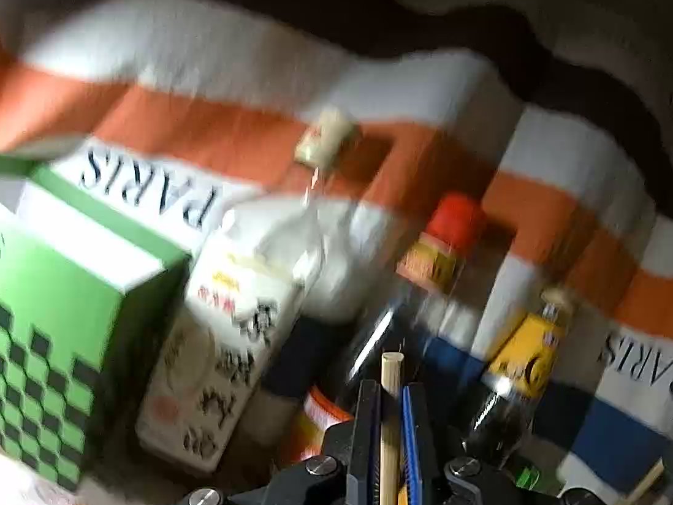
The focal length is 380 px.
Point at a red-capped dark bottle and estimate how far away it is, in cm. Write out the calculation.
Pixel: (426, 277)
Endpoints: (361, 322), (420, 362)
Apparent span = √((420 − 361)² + (362 − 322)²) = 71 px
Actual span ≈ 4.7 cm
Depth = focal length × actual span ÷ apparent span = 380 × 4.7 ÷ 71 = 25.2 cm
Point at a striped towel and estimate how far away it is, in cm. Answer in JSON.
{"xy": [450, 87], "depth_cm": 22.8}
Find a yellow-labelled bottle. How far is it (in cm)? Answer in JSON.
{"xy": [530, 358], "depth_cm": 25.8}
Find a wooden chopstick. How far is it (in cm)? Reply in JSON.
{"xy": [387, 499], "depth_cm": 12.2}
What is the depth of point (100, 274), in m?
0.121
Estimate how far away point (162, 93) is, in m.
0.190
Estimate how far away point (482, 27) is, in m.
0.226
